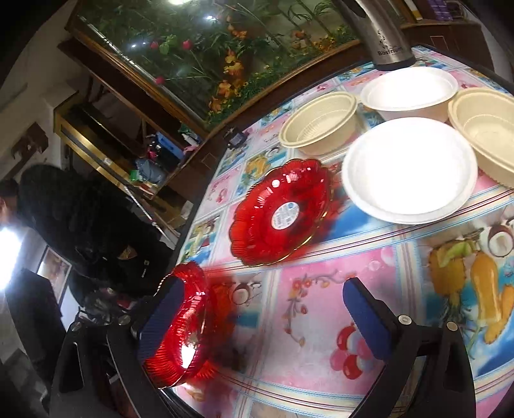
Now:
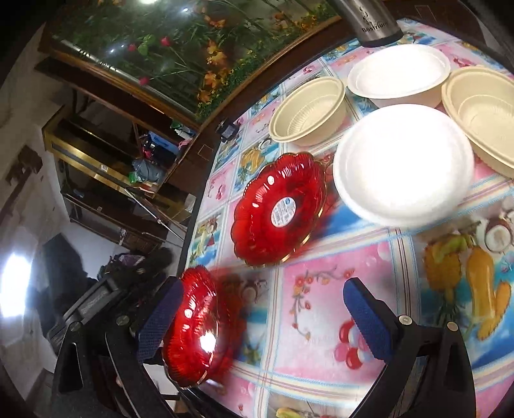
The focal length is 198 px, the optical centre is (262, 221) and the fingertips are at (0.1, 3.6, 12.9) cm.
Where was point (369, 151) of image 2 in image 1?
[376, 160]
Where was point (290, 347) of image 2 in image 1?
[281, 353]
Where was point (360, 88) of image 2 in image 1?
[372, 102]
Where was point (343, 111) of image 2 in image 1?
[352, 126]
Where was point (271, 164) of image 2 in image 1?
[278, 169]
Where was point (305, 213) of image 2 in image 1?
[308, 217]
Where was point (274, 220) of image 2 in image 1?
[274, 223]
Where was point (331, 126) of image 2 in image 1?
[340, 138]
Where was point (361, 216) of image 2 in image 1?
[369, 213]
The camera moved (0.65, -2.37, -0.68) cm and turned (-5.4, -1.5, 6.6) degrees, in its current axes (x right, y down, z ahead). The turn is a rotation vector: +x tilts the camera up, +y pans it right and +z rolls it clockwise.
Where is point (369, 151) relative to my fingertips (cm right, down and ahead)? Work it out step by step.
In image 1: (376, 160)
Lens distortion: too large to triangulate
Depth ≈ 17.1 cm
Right of the camera ≈ 10.8 cm
Down from the camera ≈ -7.0 cm
From the fingertips = (right, down, depth) − fingertips = (10.8, -7.0, 17.1) − (0.1, 3.6, 12.9) = (10.7, -10.6, 4.2) cm
Between the fingers? no
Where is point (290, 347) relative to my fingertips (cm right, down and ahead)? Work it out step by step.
In image 1: (281, 353)
Lens distortion: noticeable, but triangulation still works here
With the camera's turn undone = (281, 353) rotated by (5.4, 1.5, -6.6) degrees = (298, 325)
Disparity in y = 325 − 347 = -22 px
Pixels from centre = 325 − 221 = 104 px
Depth = (focal length × move down − pixels from centre × move ahead) ÷ disparity = (198 × (-2.37) − 104 × (-0.68)) ÷ (-22) = (-469.26 − (-70.72)) ÷ (-22) = -398.54 ÷ (-22) = 18.1 cm
Right of the camera ≈ 3.0 cm
Down from the camera ≈ 13.6 cm
From the fingertips = (right, down, depth) − fingertips = (3.0, 13.6, 18.1) − (0.1, 3.6, 12.9) = (2.9, 10.0, 5.2) cm
Between the fingers? no
